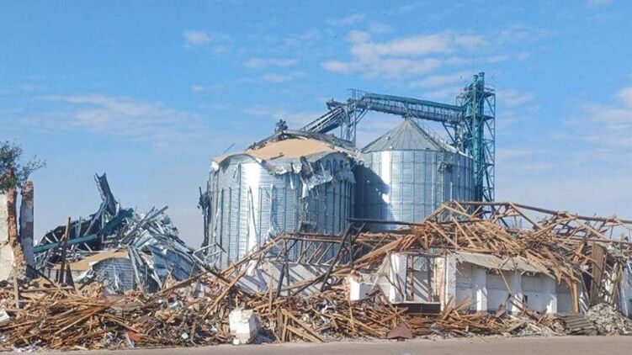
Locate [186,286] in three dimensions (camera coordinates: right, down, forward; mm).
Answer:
(-4059, 3413, 26781)

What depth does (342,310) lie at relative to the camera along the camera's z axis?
25.1m

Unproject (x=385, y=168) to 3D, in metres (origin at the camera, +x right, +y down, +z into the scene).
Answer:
(4.83, -0.61, 59.19)

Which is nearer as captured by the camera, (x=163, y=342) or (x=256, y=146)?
(x=163, y=342)

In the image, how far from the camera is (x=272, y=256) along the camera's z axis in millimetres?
34281

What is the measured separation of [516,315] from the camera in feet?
94.0

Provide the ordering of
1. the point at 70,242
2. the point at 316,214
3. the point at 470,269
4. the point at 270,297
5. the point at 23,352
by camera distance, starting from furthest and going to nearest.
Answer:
the point at 316,214, the point at 70,242, the point at 470,269, the point at 270,297, the point at 23,352

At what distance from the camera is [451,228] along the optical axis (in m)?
31.6

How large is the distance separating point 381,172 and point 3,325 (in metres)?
39.9

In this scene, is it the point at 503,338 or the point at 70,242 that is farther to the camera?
the point at 70,242

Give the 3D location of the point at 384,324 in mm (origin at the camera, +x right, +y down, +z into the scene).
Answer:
(1980, 4266, 24844)

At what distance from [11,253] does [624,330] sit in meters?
19.9

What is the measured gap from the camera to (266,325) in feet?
77.5

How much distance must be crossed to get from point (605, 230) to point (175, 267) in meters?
19.9

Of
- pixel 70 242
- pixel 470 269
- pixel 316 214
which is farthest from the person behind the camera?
pixel 316 214

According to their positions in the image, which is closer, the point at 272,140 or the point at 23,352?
the point at 23,352

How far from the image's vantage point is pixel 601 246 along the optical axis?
103 ft

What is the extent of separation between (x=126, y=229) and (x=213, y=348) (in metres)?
25.0

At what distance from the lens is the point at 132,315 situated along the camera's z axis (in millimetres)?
22469

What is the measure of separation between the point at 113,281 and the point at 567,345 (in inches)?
831

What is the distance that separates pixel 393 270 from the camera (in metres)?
28.5

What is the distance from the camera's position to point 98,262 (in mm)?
39062

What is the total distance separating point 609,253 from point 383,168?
28.8 meters
